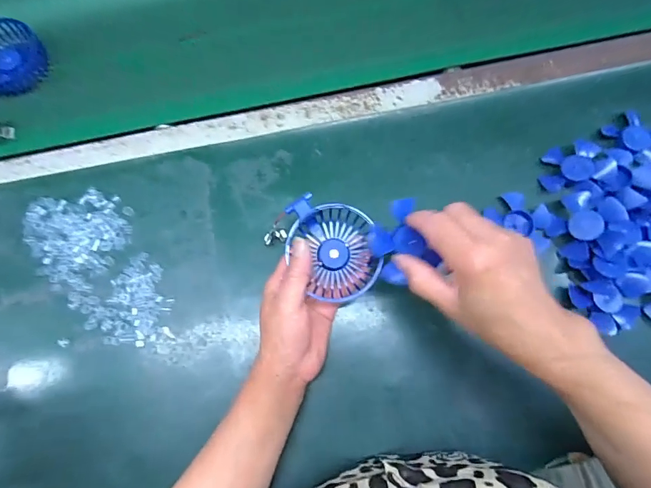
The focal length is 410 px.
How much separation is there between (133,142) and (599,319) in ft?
1.788

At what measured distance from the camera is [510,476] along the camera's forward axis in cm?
28.0

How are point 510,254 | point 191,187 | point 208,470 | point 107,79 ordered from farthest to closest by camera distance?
point 107,79 → point 191,187 → point 208,470 → point 510,254

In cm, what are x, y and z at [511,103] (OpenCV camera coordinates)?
(21.2, -16.0, 46.1)

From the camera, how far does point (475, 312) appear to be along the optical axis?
0.286 m

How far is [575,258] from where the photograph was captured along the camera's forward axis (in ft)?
1.390

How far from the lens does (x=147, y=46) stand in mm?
561

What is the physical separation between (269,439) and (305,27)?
52.3 centimetres

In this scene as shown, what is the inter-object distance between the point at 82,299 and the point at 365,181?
0.330m

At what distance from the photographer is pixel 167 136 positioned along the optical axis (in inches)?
18.45

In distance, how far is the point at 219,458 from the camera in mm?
342

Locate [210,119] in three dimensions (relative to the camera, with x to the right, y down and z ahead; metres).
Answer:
(-0.134, -0.146, 0.476)

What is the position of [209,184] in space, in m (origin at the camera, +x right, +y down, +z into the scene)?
(-0.130, -0.067, 0.453)

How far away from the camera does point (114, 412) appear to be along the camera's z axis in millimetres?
411

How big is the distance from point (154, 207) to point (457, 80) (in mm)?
381

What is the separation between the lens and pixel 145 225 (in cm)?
44.5

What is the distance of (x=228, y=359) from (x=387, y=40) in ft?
1.553

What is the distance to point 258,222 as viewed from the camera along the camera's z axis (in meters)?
0.443

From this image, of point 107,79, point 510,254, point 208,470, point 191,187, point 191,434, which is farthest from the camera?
point 107,79

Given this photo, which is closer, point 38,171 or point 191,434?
point 191,434

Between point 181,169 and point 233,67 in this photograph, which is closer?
point 181,169

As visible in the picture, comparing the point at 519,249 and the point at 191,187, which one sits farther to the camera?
the point at 191,187

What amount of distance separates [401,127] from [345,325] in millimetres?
234
